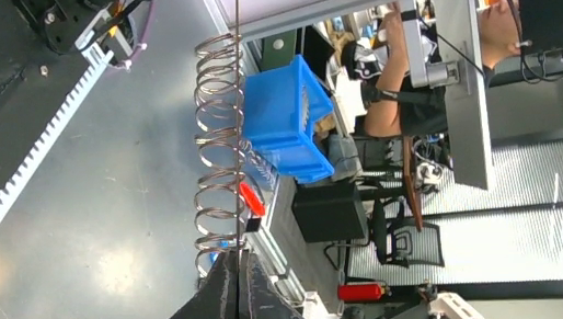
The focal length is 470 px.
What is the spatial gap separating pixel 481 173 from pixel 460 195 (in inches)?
145.26

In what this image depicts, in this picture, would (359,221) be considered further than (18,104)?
Yes

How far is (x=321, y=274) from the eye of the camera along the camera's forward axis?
3658 millimetres

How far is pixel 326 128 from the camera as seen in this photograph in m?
1.67

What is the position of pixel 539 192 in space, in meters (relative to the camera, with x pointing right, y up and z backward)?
(2.187, -0.288, -4.180)

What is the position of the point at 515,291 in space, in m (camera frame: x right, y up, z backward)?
(1.815, -1.030, -3.754)

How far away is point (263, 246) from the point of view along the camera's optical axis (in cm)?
82.6

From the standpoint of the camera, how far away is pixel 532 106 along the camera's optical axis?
460.1 cm

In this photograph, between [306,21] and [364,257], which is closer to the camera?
[306,21]

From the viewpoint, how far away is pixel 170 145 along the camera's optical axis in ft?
2.09

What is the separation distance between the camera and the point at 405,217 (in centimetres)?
397.0

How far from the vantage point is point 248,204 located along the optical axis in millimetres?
821

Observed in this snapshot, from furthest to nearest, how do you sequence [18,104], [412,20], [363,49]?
[363,49] > [412,20] > [18,104]

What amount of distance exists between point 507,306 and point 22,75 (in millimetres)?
4135

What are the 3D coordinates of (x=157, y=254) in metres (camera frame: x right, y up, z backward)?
(-0.155, -0.118, -0.571)

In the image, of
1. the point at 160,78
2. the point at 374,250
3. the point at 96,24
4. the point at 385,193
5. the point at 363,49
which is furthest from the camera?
the point at 374,250

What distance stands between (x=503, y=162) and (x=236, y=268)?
4.74 m

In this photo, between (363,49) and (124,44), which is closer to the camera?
(124,44)

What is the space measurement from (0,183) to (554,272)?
422.9cm

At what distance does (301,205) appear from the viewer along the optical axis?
10.611 ft

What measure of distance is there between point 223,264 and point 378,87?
5.090 feet

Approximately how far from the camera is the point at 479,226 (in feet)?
13.61

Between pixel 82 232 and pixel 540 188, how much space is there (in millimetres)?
4454
